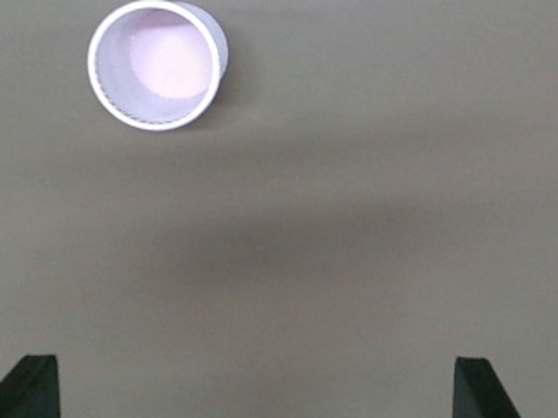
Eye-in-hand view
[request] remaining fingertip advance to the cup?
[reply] ~39.1 centimeters.
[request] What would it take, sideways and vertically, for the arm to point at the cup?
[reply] Left 11.0 centimeters, then up 8.5 centimeters.
